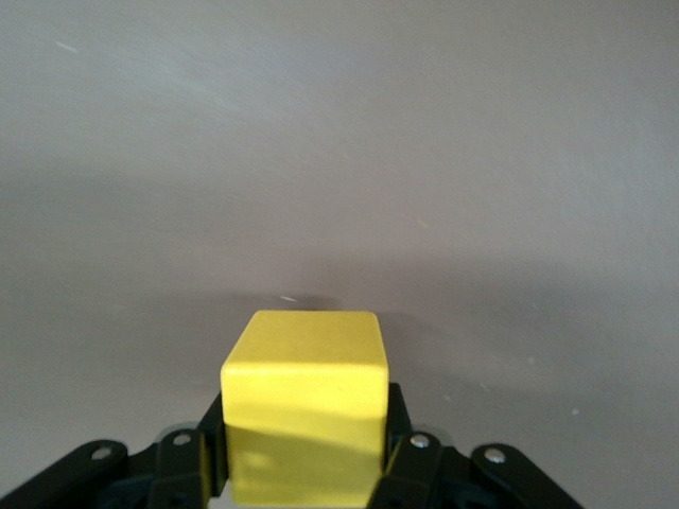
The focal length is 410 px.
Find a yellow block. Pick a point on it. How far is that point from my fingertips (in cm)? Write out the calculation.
Where the fingertips would meet: pixel (315, 405), depth ≈ 16.4 cm
Yellow block: pixel (305, 373), depth ≈ 12.1 cm
Forward = object depth − fingertip depth = 12.1 − 16.4 = -4.3 cm
Right of the fingertips ≈ 0.0 cm
Down from the fingertips ≈ -2.5 cm
Distance = √(forward² + right² + down²) = √((-4.3)² + 0.0² + (-2.5)²) = 5.0 cm
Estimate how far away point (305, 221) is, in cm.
19.0
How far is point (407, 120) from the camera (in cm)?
18.0
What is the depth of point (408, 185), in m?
0.185
